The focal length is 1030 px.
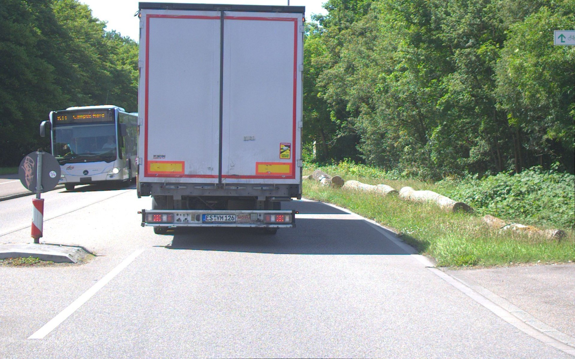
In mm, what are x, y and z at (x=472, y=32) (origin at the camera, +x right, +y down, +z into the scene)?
(6425, -4917, 35320)

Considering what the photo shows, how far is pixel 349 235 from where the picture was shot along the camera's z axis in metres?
18.6

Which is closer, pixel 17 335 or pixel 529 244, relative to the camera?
pixel 17 335

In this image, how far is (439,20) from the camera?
38285 mm

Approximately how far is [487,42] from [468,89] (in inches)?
138

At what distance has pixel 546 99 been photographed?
26.2 meters

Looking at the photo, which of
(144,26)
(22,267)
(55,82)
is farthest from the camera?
(55,82)

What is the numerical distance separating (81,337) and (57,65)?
53080 mm

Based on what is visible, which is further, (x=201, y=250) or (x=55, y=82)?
(x=55, y=82)

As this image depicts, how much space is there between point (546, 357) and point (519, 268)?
5.70 m

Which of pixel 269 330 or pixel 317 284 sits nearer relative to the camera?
pixel 269 330

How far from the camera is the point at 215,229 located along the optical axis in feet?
51.5

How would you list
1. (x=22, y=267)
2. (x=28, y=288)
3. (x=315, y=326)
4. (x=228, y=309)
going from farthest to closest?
(x=22, y=267)
(x=28, y=288)
(x=228, y=309)
(x=315, y=326)

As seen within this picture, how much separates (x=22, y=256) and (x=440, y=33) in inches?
1111

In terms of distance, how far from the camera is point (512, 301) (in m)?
10.6

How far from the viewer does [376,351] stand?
26.4ft

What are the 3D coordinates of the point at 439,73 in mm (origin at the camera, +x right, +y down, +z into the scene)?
(5778, -3836, 38602)

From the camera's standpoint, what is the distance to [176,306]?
33.3 feet

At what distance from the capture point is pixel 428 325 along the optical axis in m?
9.35

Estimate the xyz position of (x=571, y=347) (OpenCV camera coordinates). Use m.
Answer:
(2.35, 1.40, 8.42)

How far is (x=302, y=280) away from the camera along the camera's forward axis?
40.5 ft

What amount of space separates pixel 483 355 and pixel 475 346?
1.24ft

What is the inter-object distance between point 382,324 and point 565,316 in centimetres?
183
